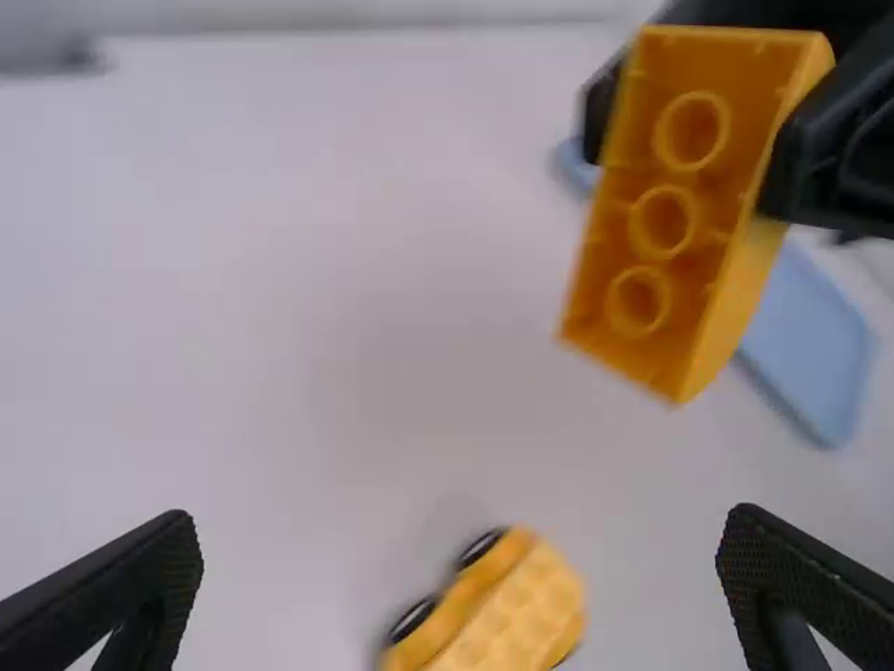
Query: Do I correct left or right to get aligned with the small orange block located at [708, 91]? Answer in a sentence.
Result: To line up with the small orange block located at [708, 91], the gripper must shift right.
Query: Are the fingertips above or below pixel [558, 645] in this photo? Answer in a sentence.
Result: In the photo, the fingertips are above pixel [558, 645].
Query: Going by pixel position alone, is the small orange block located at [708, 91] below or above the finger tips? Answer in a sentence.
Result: In the image, the small orange block located at [708, 91] is above the finger tips.
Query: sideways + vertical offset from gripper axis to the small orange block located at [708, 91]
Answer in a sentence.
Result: The sideways and vertical offset from the gripper's axis to the small orange block located at [708, 91] is 3.9 centimetres right and 7.0 centimetres up.
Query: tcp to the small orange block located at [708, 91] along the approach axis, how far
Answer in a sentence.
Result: In the pointing direction, the distance still to close between the jaws and the small orange block located at [708, 91] is 2.4 centimetres.
